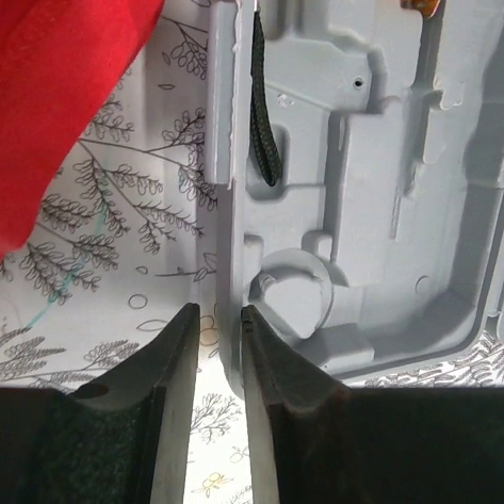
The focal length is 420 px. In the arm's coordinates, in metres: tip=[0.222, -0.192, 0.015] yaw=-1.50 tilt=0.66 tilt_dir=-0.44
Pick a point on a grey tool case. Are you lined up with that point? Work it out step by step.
Grey tool case: at (407, 237)
Going straight down, the gripper lands at: (217, 313)
Offset right in the picture ≈ 0.085 m
Offset up in the picture ≈ 0.021 m
Picture right, in the arm's axes = (cos(yaw), sin(yaw)) = (cos(-1.50), sin(-1.50)) = (0.071, -0.997)
Picture up, in the arm's axes = (-sin(yaw), cos(yaw)) = (0.997, 0.071)
Move = offset right × picture right + offset up × picture up = 0.085 × (0.071, -0.997) + 0.021 × (0.997, 0.071) = (0.027, -0.083) m
Goal = tip + move = (0.222, -0.192) + (0.027, -0.083) = (0.249, -0.275) m
Distance to move = √(0.027² + (-0.083)²) = 0.087 m
Lined up (within 0.02 m)? 0.087 ≥ 0.02, so no
